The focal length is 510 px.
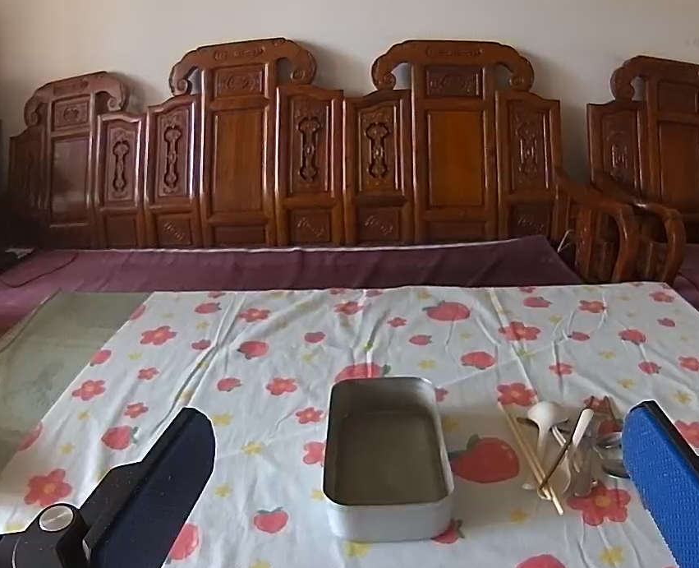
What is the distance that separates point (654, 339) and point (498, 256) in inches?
27.92

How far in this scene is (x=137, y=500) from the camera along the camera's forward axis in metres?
0.08

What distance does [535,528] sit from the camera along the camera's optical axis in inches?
16.71

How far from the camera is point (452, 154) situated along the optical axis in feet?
5.00

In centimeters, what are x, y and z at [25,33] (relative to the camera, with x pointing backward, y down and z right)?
(-158.0, -99.2, -137.7)

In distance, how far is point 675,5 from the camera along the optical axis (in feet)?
4.29

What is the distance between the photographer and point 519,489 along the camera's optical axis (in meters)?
0.48

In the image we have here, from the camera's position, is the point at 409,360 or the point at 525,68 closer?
the point at 409,360

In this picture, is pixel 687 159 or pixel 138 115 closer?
pixel 687 159

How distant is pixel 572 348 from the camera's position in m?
0.72

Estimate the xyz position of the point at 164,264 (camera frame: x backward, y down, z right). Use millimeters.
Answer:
(-1491, -57, -574)

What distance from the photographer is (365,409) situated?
2.015 ft

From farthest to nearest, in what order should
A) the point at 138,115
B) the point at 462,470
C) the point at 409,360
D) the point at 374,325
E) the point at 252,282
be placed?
the point at 138,115
the point at 252,282
the point at 374,325
the point at 409,360
the point at 462,470

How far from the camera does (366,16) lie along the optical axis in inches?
58.25

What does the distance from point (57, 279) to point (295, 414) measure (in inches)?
46.19

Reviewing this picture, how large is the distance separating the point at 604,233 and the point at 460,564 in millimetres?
980

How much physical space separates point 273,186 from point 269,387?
3.360 feet

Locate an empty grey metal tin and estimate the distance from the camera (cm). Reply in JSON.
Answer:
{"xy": [388, 459], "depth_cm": 54.2}
